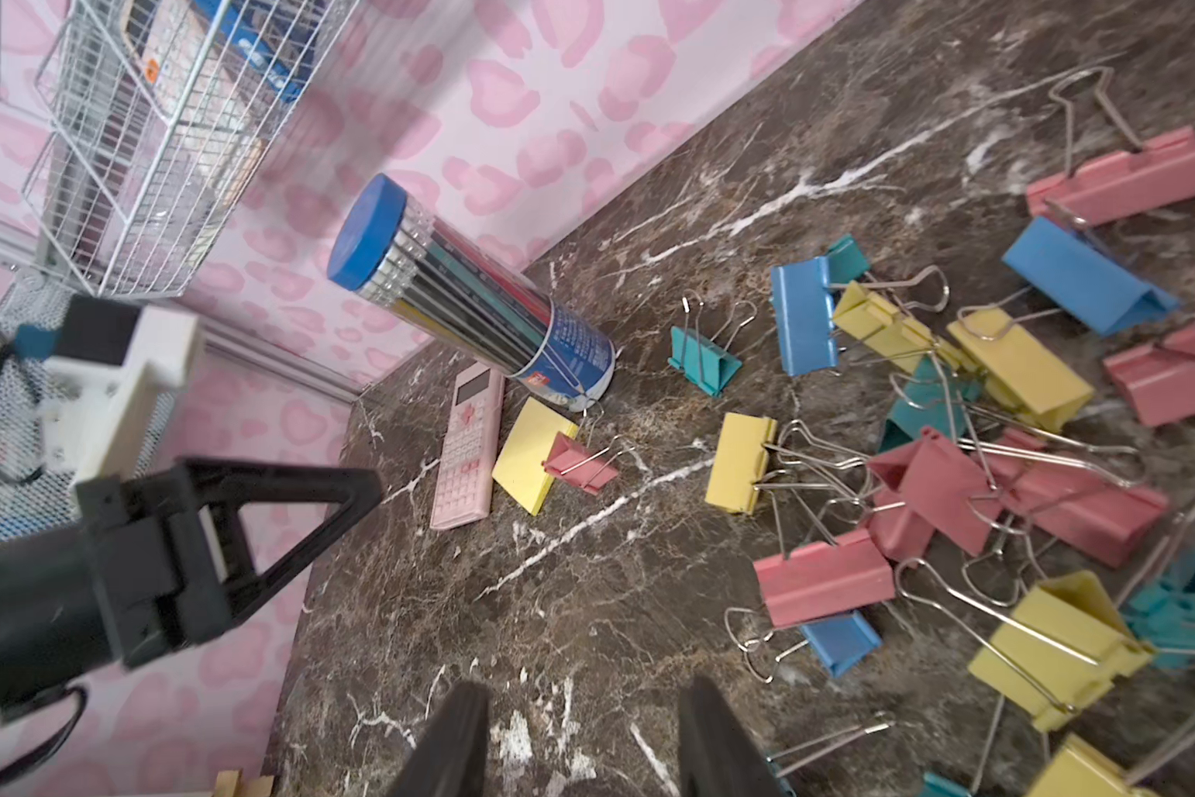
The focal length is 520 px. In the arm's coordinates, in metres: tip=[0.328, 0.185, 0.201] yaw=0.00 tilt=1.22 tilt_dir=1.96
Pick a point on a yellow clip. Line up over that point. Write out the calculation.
Yellow clip: at (1067, 610)
Where the gripper would land: (920, 756)
Gap right in the image ≈ 0.065 m
Gap up in the image ≈ 0.032 m
Image right, in the arm's axes = (cos(yaw), sin(yaw)) = (cos(0.00), sin(0.00)) = (1.000, 0.000)
Image up, in the arm's axes = (-sin(yaw), cos(yaw)) = (0.000, 1.000)
Move = gap right * image right + gap up * image up = 0.065 * (1.000, 0.000) + 0.032 * (0.000, 1.000) = (0.065, 0.032) m
Target = tip + move = (0.328, 0.185) + (0.065, 0.032) = (0.393, 0.217) m
Length of the move = sqrt(0.065^2 + 0.032^2) = 0.072 m
Lined up before the move (within 0.02 m)? 0.072 >= 0.02, so no
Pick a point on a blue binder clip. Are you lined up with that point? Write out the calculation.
Blue binder clip: at (1062, 261)
Where the gripper would land: (920, 756)
Gap right in the image ≈ 0.111 m
Gap up in the image ≈ 0.154 m
Image right, in the arm's axes = (cos(yaw), sin(yaw)) = (cos(0.00), sin(0.00)) = (1.000, 0.000)
Image up, in the arm's axes = (-sin(yaw), cos(yaw)) = (0.000, 1.000)
Move = gap right * image right + gap up * image up = 0.111 * (1.000, 0.000) + 0.154 * (0.000, 1.000) = (0.111, 0.154) m
Target = tip + move = (0.328, 0.185) + (0.111, 0.154) = (0.439, 0.339) m
Length of the move = sqrt(0.111^2 + 0.154^2) = 0.190 m
Lined up (within 0.02 m)? 0.190 >= 0.02, so no
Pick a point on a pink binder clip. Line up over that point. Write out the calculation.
Pink binder clip: at (1134, 181)
Where the gripper would land: (920, 756)
Gap right in the image ≈ 0.142 m
Gap up in the image ≈ 0.175 m
Image right, in the arm's axes = (cos(yaw), sin(yaw)) = (cos(0.00), sin(0.00)) = (1.000, 0.000)
Image up, in the arm's axes = (-sin(yaw), cos(yaw)) = (0.000, 1.000)
Move = gap right * image right + gap up * image up = 0.142 * (1.000, 0.000) + 0.175 * (0.000, 1.000) = (0.142, 0.175) m
Target = tip + move = (0.328, 0.185) + (0.142, 0.175) = (0.470, 0.360) m
Length of the move = sqrt(0.142^2 + 0.175^2) = 0.225 m
Lined up before the move (within 0.02 m)? 0.225 >= 0.02, so no
